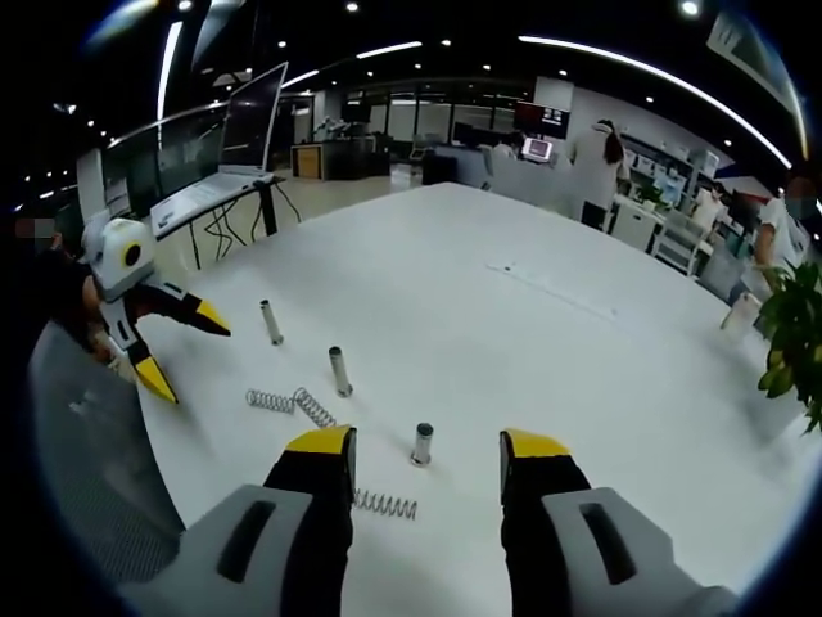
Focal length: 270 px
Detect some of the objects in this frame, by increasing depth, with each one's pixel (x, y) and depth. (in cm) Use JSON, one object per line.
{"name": "metal coil spring", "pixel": [382, 504], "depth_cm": 17.4}
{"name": "silver metal cylinder", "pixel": [420, 455], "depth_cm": 19.4}
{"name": "metal coil spring", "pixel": [254, 397], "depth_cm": 23.5}
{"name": "metal coil spring", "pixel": [302, 397], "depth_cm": 24.4}
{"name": "silver metal cylinder", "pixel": [344, 388], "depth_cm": 24.9}
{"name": "silver metal cylinder", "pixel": [275, 336], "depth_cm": 29.3}
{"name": "white desk", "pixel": [433, 321], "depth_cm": 35.1}
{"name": "large black monitor", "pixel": [531, 118], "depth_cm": 241.1}
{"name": "large black monitor", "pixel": [351, 112], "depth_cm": 404.3}
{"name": "wooden cabinet", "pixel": [307, 163], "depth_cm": 430.5}

